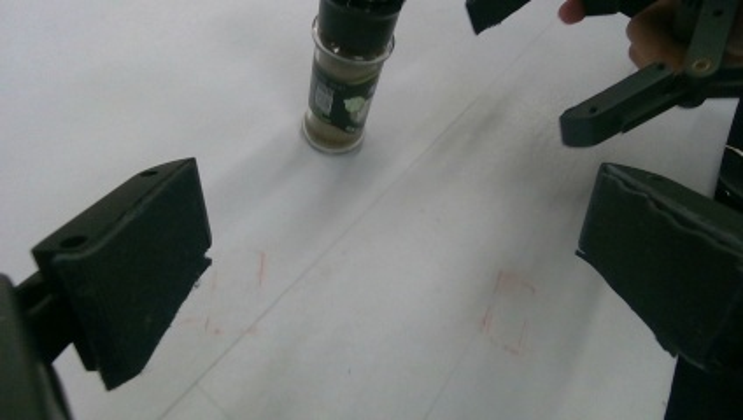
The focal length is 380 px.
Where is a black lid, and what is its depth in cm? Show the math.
Pixel: (356, 21)
Edges: (319, 27), (393, 27)
Span in the image = 393 - 319 = 74 px
Actual span ≈ 3.4 cm
Distance from the camera = focal length × actual span / span in the image = 380 × 3.4 / 74 = 17.5 cm
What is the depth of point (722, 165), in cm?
33.7
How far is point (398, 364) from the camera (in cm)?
19.1
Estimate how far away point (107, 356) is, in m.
0.062
